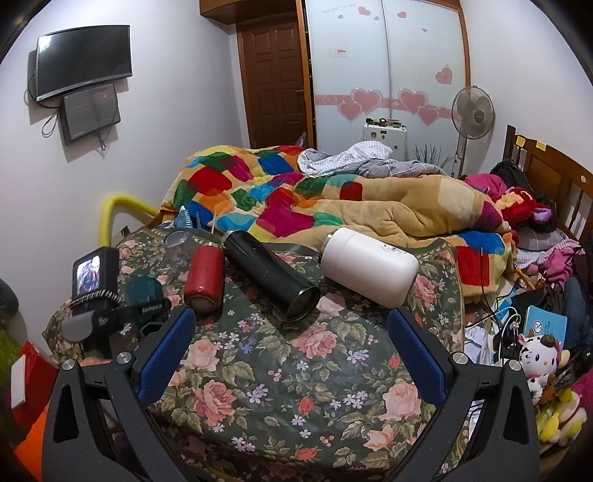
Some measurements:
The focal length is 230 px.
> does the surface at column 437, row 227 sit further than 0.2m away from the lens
yes
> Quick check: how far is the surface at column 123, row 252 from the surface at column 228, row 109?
They're about 2.42m apart.
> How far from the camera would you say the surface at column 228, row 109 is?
I'd say 2.35m.
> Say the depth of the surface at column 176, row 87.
1.46m.
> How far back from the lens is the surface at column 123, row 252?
I'd say 0.60m.
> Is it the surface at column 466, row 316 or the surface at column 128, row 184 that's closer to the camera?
The surface at column 466, row 316 is the nearer one.
